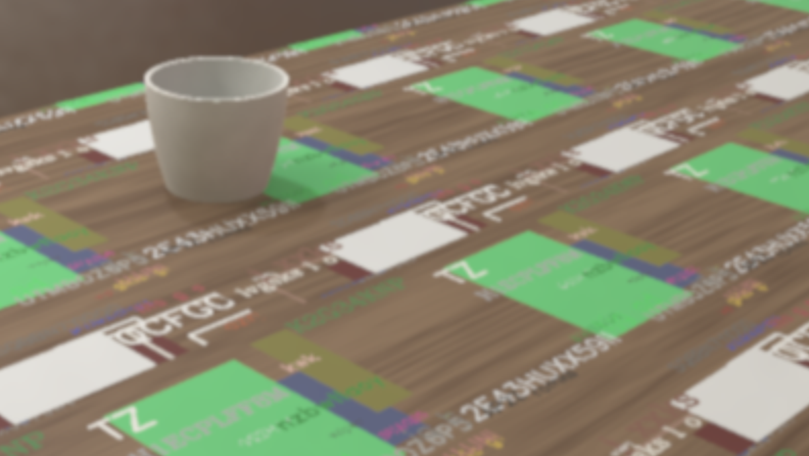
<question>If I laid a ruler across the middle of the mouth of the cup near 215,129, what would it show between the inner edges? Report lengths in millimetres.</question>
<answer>Roughly 79 millimetres</answer>
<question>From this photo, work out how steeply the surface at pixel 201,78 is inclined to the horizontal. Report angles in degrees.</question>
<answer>Roughly 86 degrees</answer>
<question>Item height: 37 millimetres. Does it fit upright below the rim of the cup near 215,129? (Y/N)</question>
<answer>Y</answer>
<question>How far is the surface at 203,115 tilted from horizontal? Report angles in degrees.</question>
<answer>Roughly 87 degrees</answer>
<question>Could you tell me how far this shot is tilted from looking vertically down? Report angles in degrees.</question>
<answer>Roughly 67 degrees</answer>
